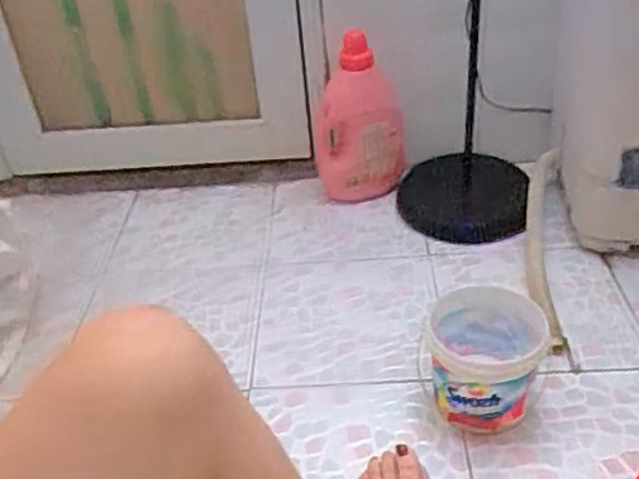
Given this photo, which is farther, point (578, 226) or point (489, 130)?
point (489, 130)

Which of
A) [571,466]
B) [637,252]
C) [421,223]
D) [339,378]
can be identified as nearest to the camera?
[571,466]

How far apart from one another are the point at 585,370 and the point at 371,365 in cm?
30.3

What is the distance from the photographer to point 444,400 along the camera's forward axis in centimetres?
91.5

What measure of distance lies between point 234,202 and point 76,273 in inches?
12.28

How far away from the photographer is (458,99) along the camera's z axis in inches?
50.80

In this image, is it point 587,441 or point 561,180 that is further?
point 561,180

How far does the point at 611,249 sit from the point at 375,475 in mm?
603

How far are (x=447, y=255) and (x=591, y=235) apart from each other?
24.0cm

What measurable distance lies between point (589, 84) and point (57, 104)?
93.8 centimetres

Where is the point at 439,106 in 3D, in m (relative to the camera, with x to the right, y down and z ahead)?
(0.222, -0.246, 1.297)

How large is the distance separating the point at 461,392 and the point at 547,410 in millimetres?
139

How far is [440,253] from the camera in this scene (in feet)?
3.928

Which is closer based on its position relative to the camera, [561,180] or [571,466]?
[571,466]

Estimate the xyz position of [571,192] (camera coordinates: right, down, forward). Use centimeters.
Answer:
(43.3, -8.1, 120.1)

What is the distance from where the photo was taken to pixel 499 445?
2.941 feet

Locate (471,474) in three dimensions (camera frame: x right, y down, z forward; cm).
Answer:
(18.7, 29.0, 86.4)

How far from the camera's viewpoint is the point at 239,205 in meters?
1.319

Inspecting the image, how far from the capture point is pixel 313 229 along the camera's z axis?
124.0 cm

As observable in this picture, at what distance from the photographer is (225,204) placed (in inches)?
52.21

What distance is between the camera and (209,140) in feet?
4.368

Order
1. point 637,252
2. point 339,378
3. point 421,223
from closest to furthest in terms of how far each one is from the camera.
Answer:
point 339,378 → point 637,252 → point 421,223

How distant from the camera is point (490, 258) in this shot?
46.74 inches
